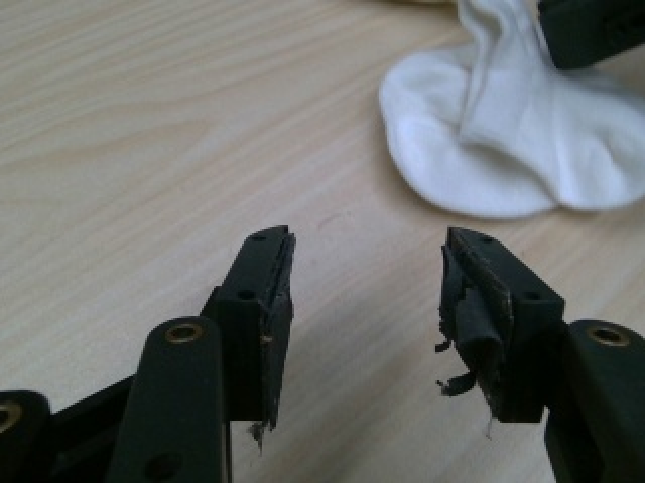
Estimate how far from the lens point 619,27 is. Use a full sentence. Measured from the camera, point 619,27 is 14.3 cm away.
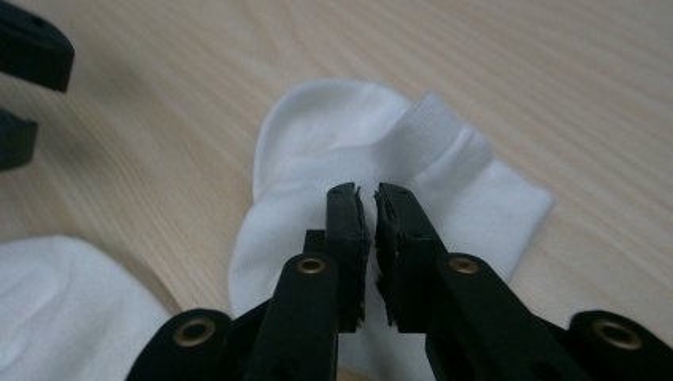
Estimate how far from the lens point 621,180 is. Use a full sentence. Measured from the camera, point 621,180 is 13.4 cm away.
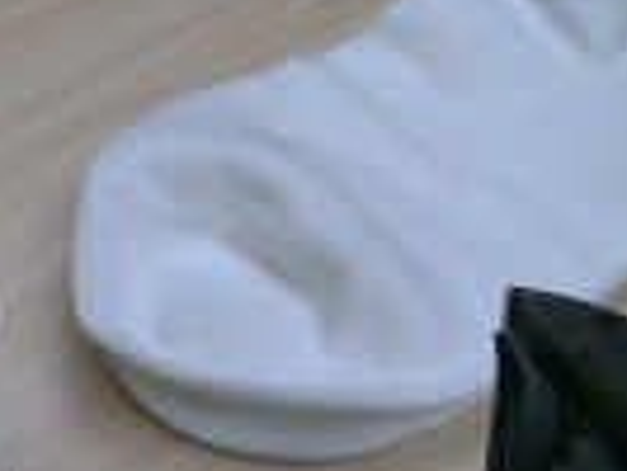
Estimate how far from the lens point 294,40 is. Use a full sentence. Measured from the camera, point 294,40 is 24.8 cm away.
